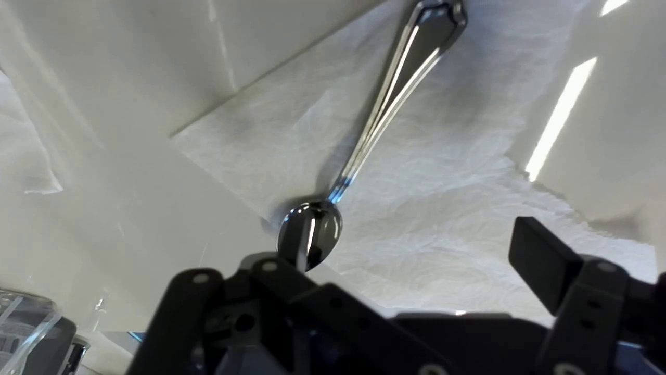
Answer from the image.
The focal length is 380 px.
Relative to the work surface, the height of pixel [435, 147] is 0mm.
